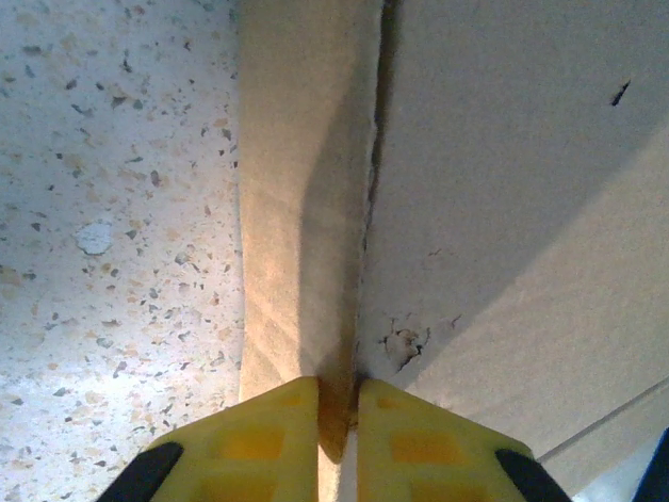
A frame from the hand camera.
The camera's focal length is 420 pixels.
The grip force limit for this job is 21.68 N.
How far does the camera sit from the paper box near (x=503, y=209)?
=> 10.3 centimetres
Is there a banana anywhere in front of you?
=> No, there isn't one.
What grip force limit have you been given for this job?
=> My grip force limit for this job is 21.68 N.
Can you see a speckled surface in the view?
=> Yes, there is a pale speckled surface on the left side.
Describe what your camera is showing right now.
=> Two yellow gripper fingers are at the edge of a brown cardboard piece that has a small torn spot and lies on a pale surface with brown and grey flecks.
